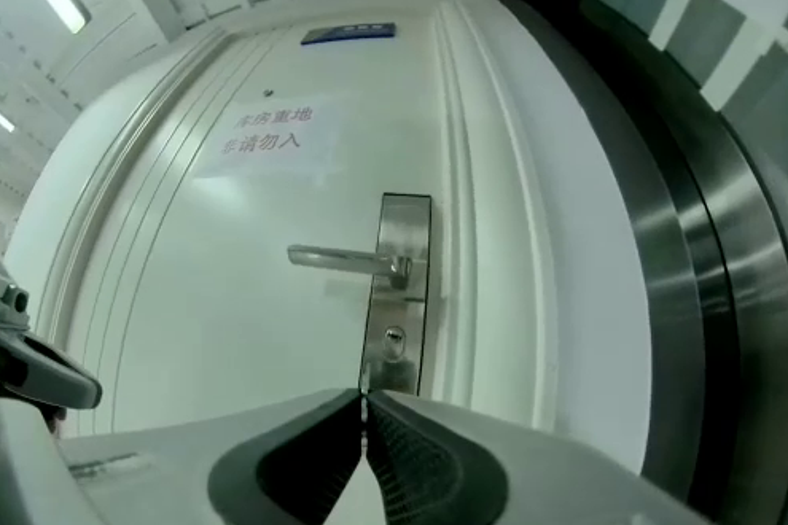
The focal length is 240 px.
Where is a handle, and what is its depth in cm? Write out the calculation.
Pixel: (394, 268)
Endpoints: (290, 260), (407, 273)
Apparent size = √((407 - 290)² + (273 - 260)²) = 118 px
Physical size ≈ 12.5 cm
Depth = focal length · physical size / apparent size = 240 · 12.5 / 118 = 25.4 cm
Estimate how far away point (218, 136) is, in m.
0.455
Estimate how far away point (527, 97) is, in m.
0.354
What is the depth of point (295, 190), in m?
0.367
